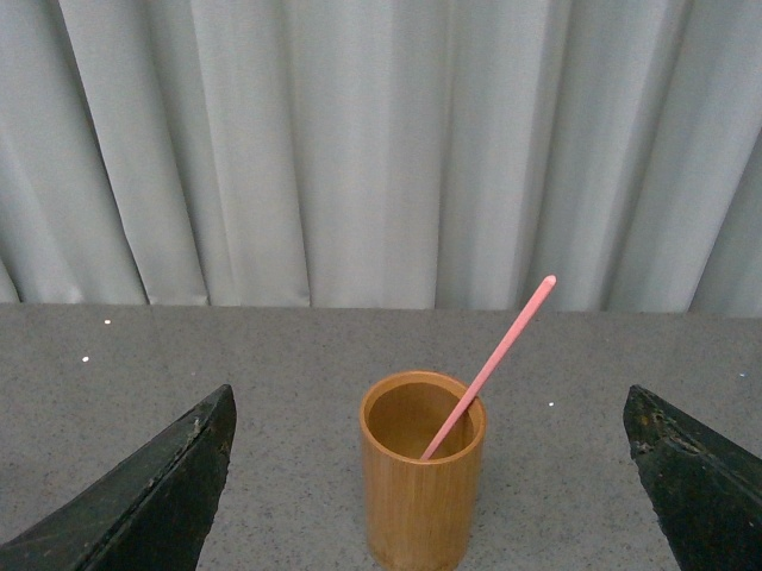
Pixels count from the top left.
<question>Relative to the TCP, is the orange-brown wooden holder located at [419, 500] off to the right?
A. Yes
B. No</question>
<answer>A</answer>
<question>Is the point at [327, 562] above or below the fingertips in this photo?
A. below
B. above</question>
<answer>A</answer>
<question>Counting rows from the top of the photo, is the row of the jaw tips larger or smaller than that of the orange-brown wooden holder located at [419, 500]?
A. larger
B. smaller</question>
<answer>B</answer>
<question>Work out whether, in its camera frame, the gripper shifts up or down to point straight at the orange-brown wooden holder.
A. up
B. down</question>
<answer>B</answer>
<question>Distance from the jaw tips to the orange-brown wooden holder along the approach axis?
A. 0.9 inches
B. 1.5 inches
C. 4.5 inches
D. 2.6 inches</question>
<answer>C</answer>
